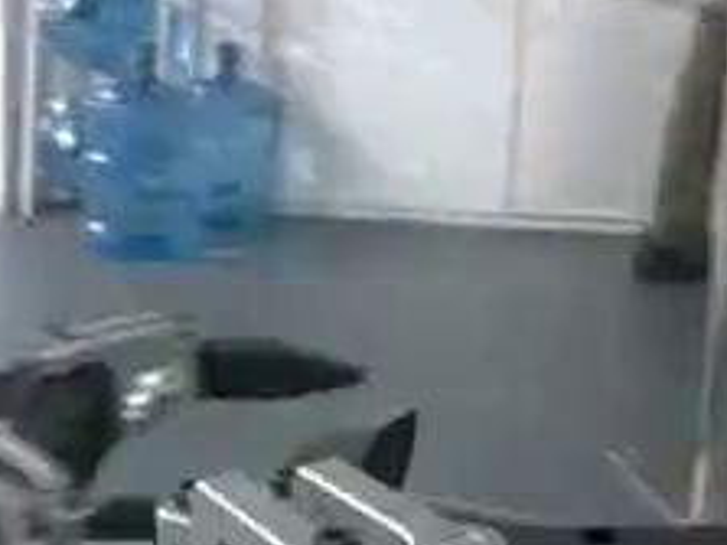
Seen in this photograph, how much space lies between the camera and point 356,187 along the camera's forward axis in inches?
98.93

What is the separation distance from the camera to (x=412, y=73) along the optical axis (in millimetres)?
2434

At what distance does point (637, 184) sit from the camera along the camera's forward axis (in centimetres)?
243.1

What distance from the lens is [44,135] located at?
246.2 centimetres

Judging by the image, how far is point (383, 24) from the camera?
2.414 meters

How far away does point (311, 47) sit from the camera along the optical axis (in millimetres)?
2445
